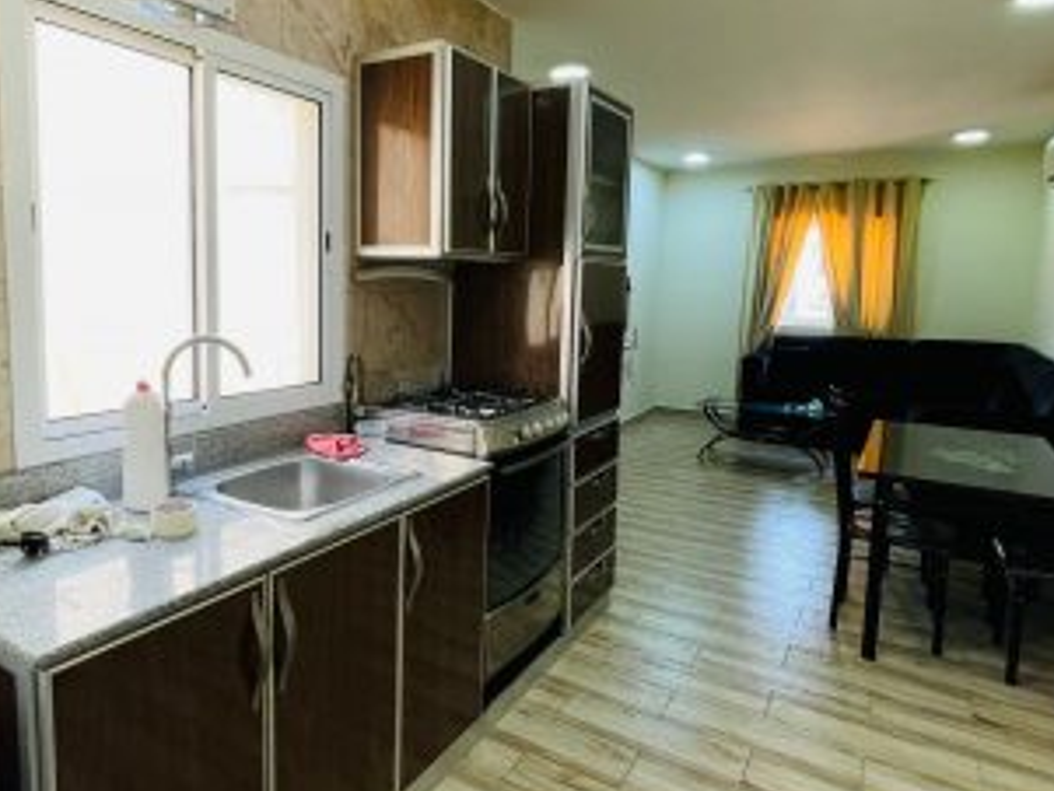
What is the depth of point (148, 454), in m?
1.746
